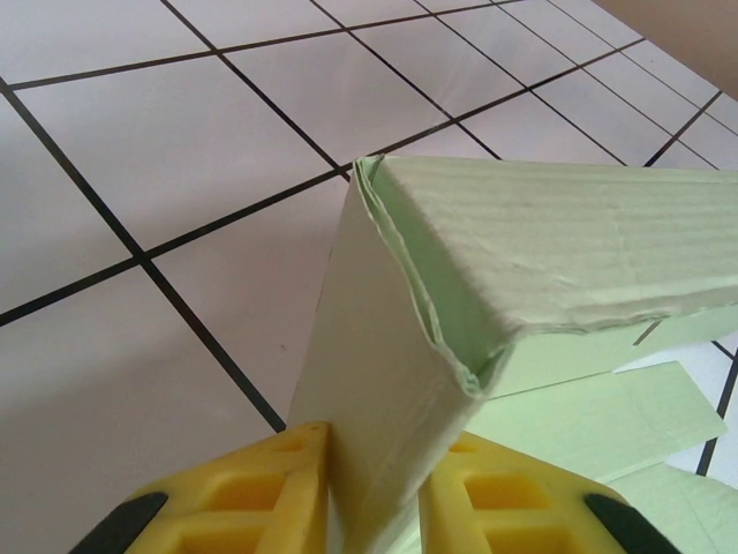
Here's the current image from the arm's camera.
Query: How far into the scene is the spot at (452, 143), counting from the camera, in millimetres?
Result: Relative to the camera, the spot at (452, 143) sits at a depth of 264 millimeters.
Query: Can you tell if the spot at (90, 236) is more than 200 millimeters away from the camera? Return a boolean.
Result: False
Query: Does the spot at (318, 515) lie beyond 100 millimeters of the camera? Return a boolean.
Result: False
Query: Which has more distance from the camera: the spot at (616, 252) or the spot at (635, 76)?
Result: Measured from the camera, the farther of the spot at (635, 76) and the spot at (616, 252) is the spot at (635, 76).
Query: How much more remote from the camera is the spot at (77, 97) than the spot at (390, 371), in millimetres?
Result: The distance from the camera to the spot at (77, 97) exceeds that to the spot at (390, 371) by 130 millimeters.
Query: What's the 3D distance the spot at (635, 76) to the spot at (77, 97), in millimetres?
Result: The actual distance between the spot at (635, 76) and the spot at (77, 97) is close to 464 millimeters.
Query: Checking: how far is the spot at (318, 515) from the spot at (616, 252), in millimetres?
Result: A straight line from the spot at (318, 515) to the spot at (616, 252) would be 60 millimeters long.
